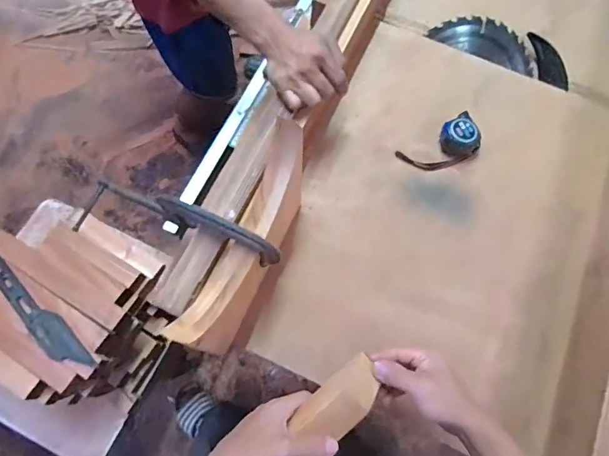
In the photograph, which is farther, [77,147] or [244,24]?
[77,147]

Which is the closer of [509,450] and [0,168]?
[509,450]

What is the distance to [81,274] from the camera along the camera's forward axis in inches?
34.43

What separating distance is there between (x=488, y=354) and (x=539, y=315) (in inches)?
4.06

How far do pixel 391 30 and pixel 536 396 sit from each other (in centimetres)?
65.0

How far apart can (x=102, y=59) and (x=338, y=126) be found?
5.604 feet

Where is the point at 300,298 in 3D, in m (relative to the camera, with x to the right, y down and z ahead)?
(-0.006, 0.102, 0.624)

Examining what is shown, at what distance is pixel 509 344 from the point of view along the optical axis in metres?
0.623

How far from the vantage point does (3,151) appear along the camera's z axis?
70.50 inches

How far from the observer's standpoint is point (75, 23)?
204.6 cm

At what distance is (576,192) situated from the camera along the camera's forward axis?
0.707 m

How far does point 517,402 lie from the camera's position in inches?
22.80

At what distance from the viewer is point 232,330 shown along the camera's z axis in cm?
59.2

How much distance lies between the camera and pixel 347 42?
70.1 cm

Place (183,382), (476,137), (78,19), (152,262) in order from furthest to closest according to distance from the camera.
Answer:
(78,19) → (183,382) → (152,262) → (476,137)

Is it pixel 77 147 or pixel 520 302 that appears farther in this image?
pixel 77 147

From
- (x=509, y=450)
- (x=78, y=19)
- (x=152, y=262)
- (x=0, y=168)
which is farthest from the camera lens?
(x=78, y=19)

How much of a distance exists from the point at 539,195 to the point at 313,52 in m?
0.441

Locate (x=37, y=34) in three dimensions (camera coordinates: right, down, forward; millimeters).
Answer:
(-1260, -917, 2036)

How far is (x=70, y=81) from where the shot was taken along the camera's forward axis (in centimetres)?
192.9

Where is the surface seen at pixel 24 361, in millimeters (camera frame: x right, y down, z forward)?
(-508, 242, 783)

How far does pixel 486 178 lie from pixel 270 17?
1.408 ft

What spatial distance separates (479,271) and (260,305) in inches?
13.50
